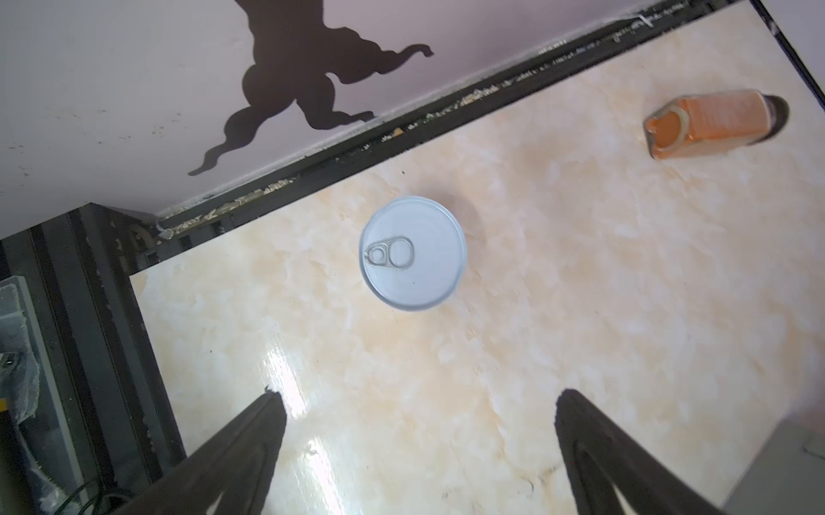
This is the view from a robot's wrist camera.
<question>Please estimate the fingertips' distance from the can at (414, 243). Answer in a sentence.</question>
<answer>The distance separating the can at (414, 243) from the fingertips is 11.7 cm.</answer>
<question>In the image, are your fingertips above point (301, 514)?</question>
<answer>Yes.</answer>
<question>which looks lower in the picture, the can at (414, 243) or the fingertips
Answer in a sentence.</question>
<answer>In the picture, the fingertips appear lower than the can at (414, 243).</answer>
